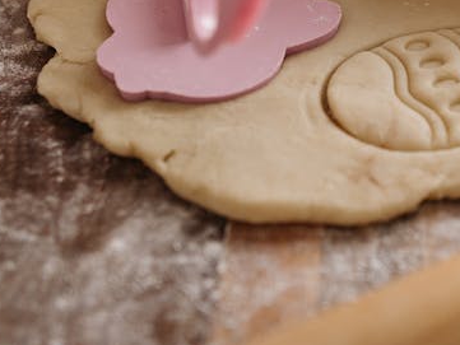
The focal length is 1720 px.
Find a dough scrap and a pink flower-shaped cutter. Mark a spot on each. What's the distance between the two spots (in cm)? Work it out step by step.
Dough scrap: at (370, 82), depth ≈ 55.3 cm
Pink flower-shaped cutter: at (165, 28), depth ≈ 57.5 cm
Offset in the image plane ≈ 7.1 cm
Depth offset = 57.5 - 55.3 = 2.2 cm
Distance = sqrt(offset in the image plane^2 + depth offset^2) = sqrt(7.1^2 + 2.2^2) = 7.4 cm
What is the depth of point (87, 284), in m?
0.493
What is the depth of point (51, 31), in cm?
58.3
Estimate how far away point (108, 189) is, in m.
0.525
